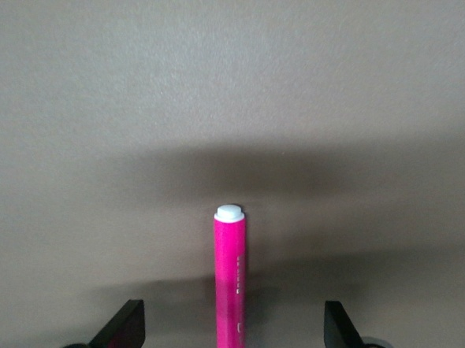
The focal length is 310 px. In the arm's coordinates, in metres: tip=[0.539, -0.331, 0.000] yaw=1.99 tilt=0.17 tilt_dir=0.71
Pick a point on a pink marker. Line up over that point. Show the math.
Pink marker: at (228, 290)
Going straight down, the gripper lands at: (235, 307)
Offset right in the image ≈ -0.004 m
Offset up in the image ≈ 0.014 m
Image right, in the arm's axes = (cos(yaw), sin(yaw)) = (cos(1.99), sin(1.99)) = (-0.407, 0.913)
Image up, in the arm's axes = (-sin(yaw), cos(yaw)) = (-0.913, -0.407)
Move = offset right × image right + offset up × image up = -0.004 × (-0.407, 0.913) + 0.014 × (-0.913, -0.407) = (-0.011, -0.009) m
Target = tip + move = (0.539, -0.331) + (-0.011, -0.009) = (0.528, -0.340) m
Length of the move = √((-0.011)² + (-0.009)²) = 0.014 m
Lined up before moving (within 0.02 m)? 0.014 < 0.02, so yes
